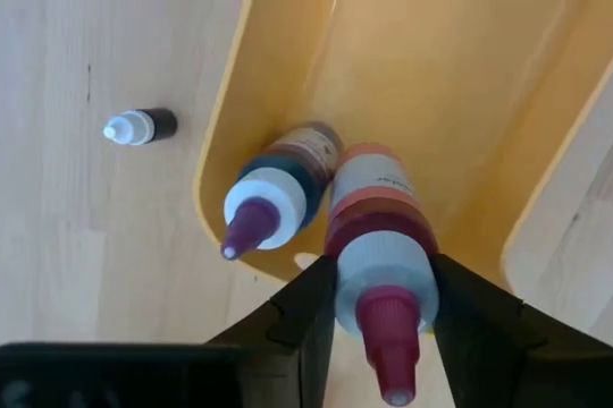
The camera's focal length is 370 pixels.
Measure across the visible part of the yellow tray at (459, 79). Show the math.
Physical span ≈ 13.9 cm
Edge pixels: (218, 98), (568, 142)
Span in pixels = √((568 - 218)² + (142 - 98)²) = 353 px
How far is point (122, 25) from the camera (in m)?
0.207
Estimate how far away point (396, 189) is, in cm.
12.0
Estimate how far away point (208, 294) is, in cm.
25.8
